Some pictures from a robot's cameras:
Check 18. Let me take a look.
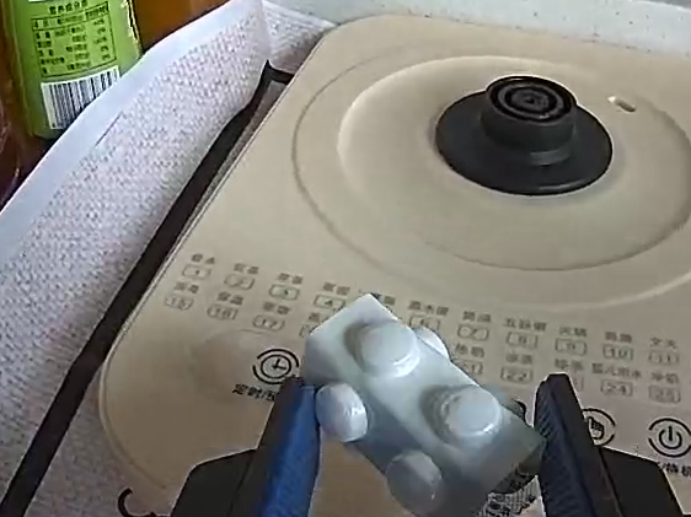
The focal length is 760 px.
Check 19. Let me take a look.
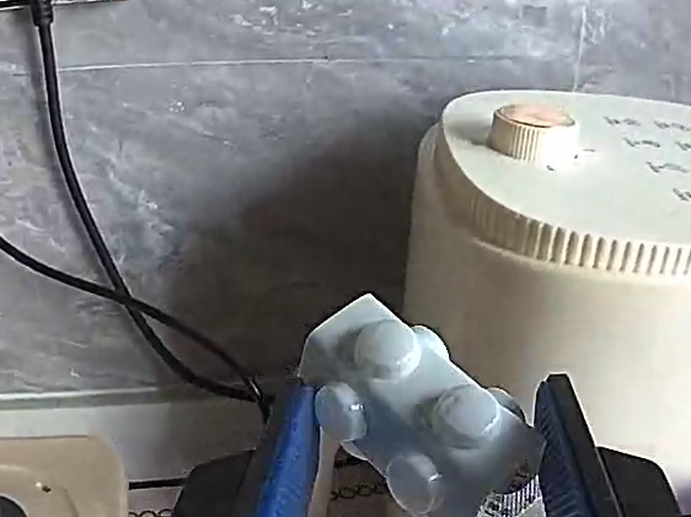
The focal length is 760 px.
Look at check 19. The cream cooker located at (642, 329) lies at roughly 9.9 in from the camera.
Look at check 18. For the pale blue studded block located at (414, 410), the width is 0.8 in.
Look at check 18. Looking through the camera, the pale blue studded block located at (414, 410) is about 4.4 in away.
